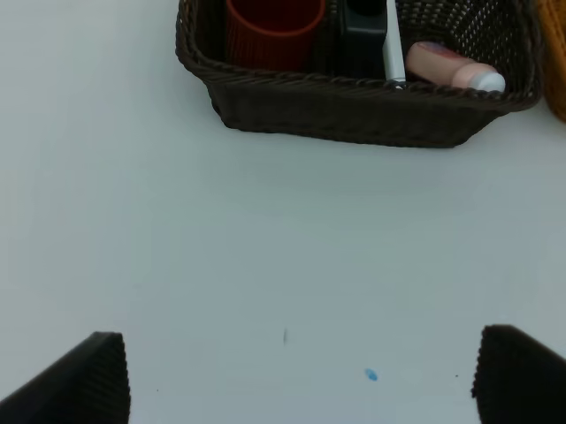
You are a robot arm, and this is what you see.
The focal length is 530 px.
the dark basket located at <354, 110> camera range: 43.8 centimeters
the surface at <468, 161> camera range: 50.5 centimeters
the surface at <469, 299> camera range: 44.3 centimeters
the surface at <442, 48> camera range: 49.0 centimeters
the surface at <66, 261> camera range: 41.9 centimeters
